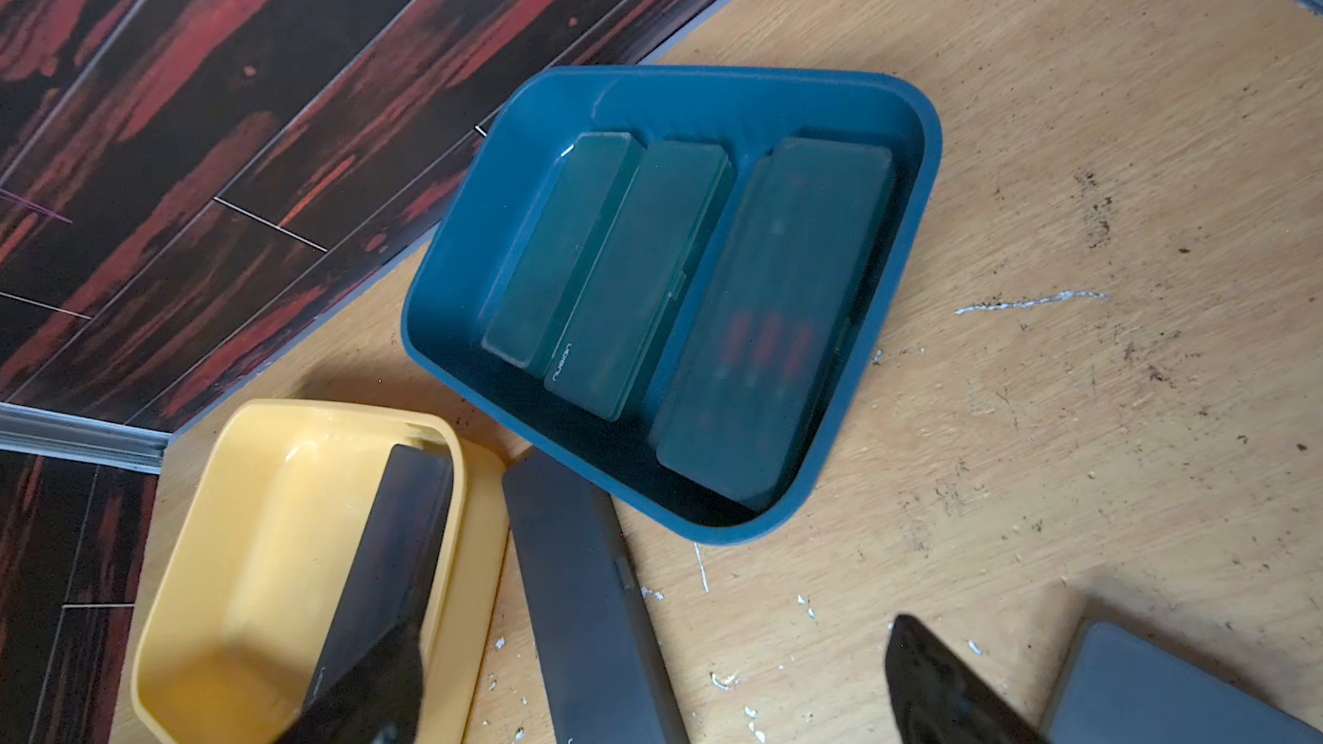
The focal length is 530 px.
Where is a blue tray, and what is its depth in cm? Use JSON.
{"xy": [744, 110], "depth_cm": 34.6}
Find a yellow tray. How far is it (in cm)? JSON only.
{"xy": [239, 620], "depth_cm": 50.9}
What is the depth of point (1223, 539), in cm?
21.6
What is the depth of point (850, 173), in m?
0.289
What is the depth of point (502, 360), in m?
0.422
